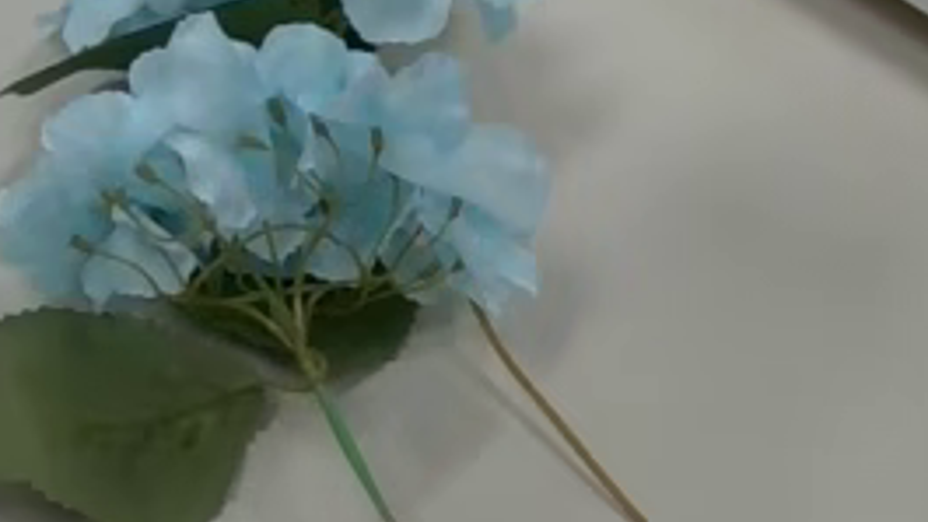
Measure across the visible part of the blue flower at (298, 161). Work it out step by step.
Physical size ≈ 15.5 cm
Edge pixels: (44, 157), (545, 166)
Apparent size = √((545 - 44)² + (166 - 157)²) = 501 px
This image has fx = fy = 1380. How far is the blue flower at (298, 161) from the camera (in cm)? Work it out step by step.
Depth = focal length × physical size / apparent size = 1380 × 15.5 / 501 = 42.7 cm
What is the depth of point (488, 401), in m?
0.474
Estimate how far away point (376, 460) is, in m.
0.445
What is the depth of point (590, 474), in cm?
46.7
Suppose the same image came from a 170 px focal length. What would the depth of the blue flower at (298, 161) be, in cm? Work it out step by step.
Depth = focal length × physical size / apparent size = 170 × 15.5 / 501 = 5.3 cm
